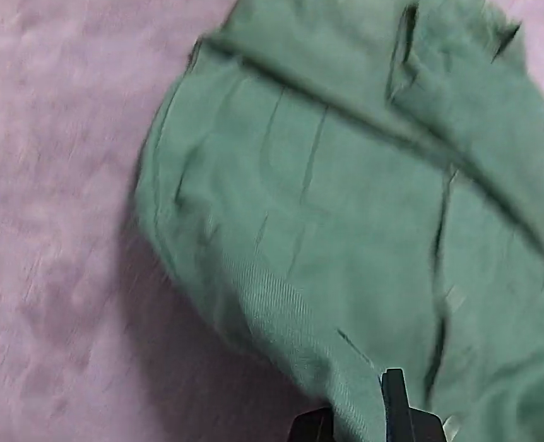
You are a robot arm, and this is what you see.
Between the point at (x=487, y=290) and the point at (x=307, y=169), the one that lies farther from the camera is the point at (x=487, y=290).
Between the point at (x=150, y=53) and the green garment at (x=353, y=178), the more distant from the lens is the green garment at (x=353, y=178).
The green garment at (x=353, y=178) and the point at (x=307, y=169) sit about 4 cm from each other.
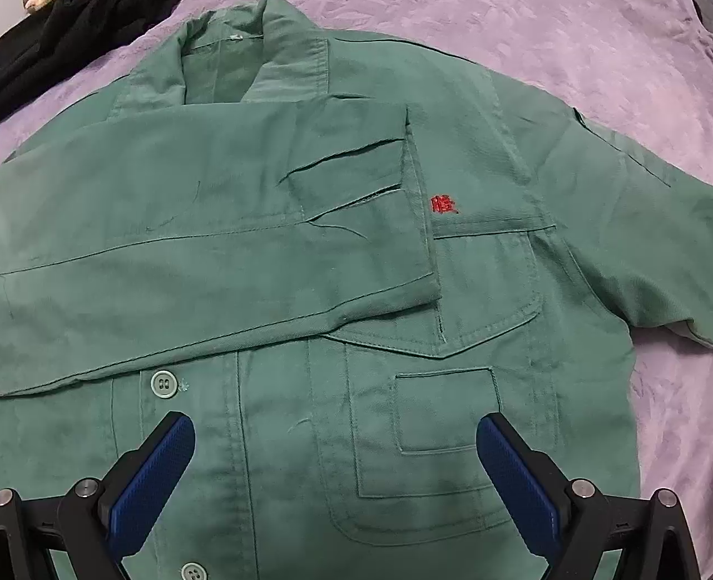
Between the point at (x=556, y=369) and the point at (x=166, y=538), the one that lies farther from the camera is the point at (x=556, y=369).
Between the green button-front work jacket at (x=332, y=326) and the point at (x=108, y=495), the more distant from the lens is the green button-front work jacket at (x=332, y=326).
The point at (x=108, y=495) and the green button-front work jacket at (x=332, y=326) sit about 13 cm from each other.
